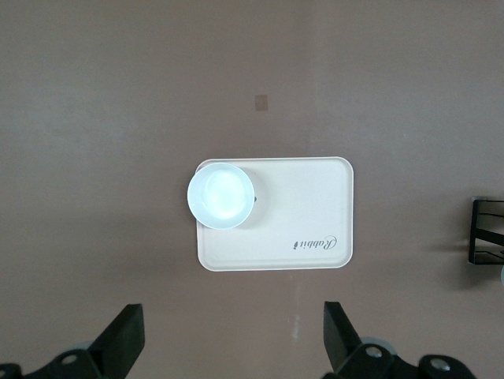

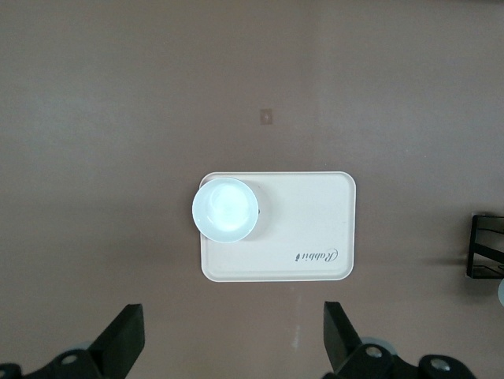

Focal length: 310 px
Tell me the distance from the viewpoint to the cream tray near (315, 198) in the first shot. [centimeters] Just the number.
59.9
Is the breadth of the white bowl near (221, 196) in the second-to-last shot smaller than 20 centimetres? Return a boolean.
true
